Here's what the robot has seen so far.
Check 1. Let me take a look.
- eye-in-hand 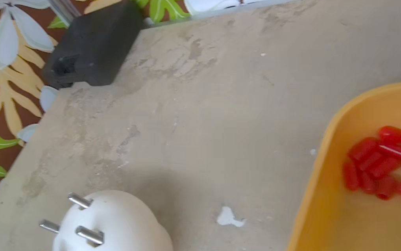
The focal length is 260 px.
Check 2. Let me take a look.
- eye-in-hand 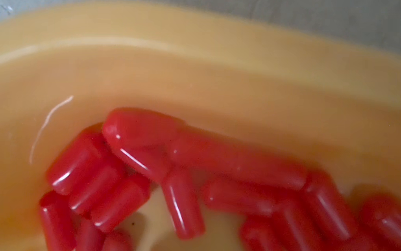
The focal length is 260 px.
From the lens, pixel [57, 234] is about 83 mm away.
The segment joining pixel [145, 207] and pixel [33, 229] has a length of 41 mm.
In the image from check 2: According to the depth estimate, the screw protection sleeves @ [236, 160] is 90 mm from the camera.
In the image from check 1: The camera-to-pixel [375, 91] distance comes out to 248 mm.
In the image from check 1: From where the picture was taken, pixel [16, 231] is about 440 mm away.
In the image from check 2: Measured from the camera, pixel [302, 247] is 92 mm away.
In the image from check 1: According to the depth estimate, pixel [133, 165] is 406 mm from the camera.
